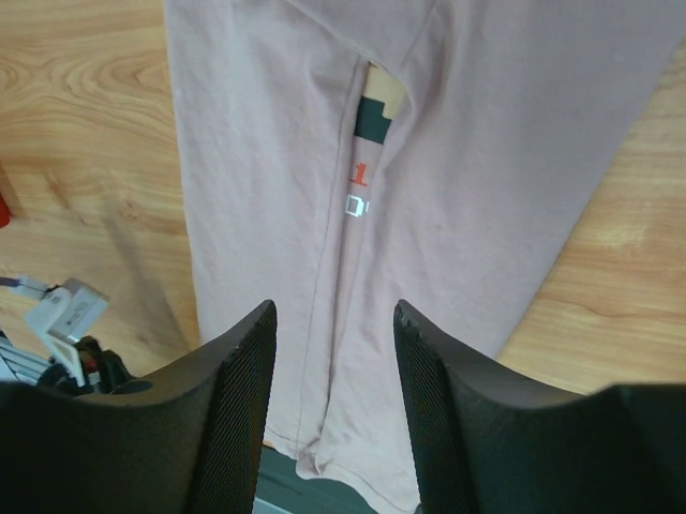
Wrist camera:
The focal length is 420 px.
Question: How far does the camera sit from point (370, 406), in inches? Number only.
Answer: 13.1

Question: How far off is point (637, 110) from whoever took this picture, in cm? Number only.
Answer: 16.2

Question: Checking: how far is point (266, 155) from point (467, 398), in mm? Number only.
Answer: 211

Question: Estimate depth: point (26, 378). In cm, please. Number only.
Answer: 70.1

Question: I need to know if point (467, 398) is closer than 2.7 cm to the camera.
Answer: nope

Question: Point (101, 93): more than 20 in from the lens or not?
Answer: nope

